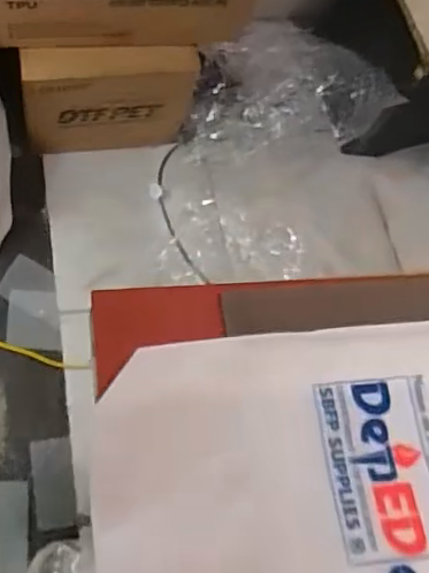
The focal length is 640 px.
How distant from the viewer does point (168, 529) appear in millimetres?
523

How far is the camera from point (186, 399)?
0.552 m

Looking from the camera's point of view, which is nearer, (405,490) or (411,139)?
(405,490)

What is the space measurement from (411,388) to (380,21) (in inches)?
50.91

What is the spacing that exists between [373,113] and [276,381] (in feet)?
3.448

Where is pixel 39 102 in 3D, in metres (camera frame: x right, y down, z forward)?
(-0.376, -0.396, 1.302)

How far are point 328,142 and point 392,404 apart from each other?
103.6 centimetres

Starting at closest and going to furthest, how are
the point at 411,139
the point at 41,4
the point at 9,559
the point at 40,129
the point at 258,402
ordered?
the point at 258,402 < the point at 41,4 < the point at 9,559 < the point at 40,129 < the point at 411,139

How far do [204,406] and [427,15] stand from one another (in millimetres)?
1101

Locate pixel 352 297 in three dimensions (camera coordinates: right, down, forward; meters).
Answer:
(0.122, 0.005, 0.629)

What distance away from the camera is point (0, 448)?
1.321 m

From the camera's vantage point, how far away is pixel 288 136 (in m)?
1.528

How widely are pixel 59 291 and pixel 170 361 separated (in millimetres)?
950

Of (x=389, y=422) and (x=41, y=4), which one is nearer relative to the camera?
(x=389, y=422)

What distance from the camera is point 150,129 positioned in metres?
1.502

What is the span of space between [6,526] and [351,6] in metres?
1.449

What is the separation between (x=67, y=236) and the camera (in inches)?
58.22

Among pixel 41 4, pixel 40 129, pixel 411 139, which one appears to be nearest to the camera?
pixel 41 4

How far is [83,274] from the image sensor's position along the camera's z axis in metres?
1.459

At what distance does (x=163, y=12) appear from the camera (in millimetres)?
1197

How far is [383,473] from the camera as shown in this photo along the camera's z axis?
1.910ft

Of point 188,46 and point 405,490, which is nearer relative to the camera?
point 405,490

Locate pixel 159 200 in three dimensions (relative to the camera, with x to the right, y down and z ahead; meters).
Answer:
(-0.133, -0.207, 1.514)
